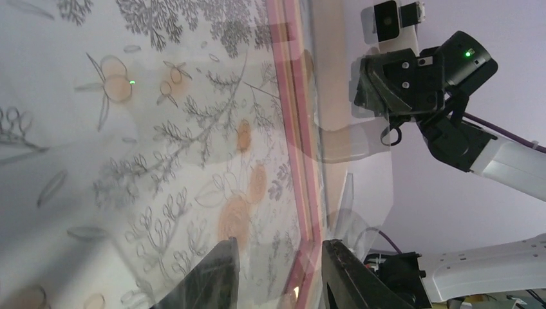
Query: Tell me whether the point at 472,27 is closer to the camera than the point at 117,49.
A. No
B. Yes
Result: A. No
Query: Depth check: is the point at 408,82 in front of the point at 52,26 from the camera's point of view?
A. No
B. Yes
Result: A. No
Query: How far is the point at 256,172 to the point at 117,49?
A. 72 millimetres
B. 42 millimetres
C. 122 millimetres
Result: C. 122 millimetres
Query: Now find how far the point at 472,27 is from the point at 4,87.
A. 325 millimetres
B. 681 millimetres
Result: B. 681 millimetres
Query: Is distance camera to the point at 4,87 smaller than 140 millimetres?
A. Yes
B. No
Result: A. Yes
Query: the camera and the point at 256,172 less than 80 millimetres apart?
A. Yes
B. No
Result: B. No
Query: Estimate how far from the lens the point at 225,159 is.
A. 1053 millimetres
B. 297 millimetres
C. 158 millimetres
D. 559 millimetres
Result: C. 158 millimetres
